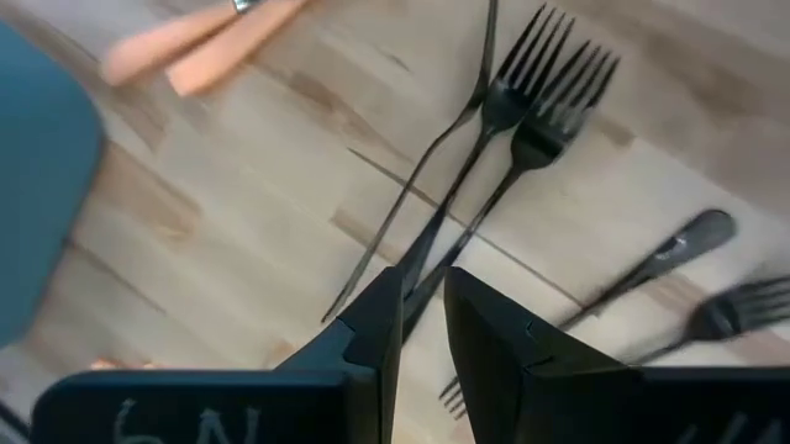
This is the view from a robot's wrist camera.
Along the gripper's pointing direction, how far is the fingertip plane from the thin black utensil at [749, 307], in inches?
2.9 inches
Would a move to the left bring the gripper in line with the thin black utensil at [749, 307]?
no
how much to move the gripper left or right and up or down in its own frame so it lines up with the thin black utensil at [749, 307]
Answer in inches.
6.5 inches right; 2.1 inches down
